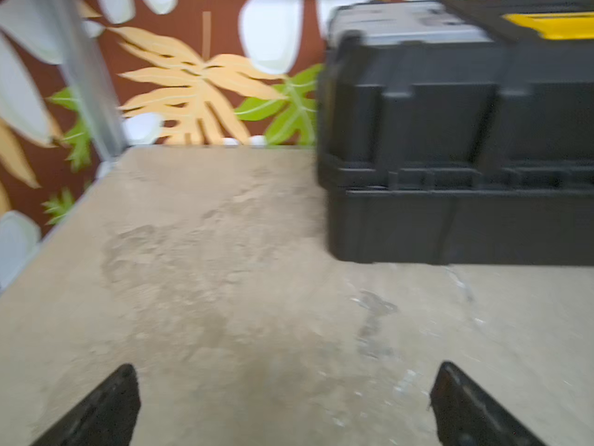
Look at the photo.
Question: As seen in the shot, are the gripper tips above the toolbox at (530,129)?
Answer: no

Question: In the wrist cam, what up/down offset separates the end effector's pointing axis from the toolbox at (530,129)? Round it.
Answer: 4 cm up

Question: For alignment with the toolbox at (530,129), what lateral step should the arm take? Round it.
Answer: 16 cm to the right

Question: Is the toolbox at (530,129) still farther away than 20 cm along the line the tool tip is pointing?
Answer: no

